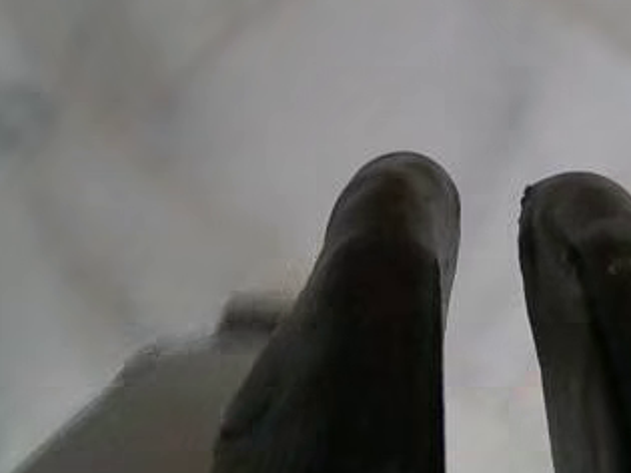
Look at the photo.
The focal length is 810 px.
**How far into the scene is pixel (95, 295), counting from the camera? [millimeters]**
Pixel (95, 295) sits about 691mm away.

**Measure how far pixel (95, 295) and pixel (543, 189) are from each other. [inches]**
Somewhere around 24.8in.

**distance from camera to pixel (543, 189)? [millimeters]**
I'd estimate 96mm.

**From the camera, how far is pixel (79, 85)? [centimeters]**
I'd estimate 68.3cm.

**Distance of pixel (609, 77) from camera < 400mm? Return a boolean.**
false

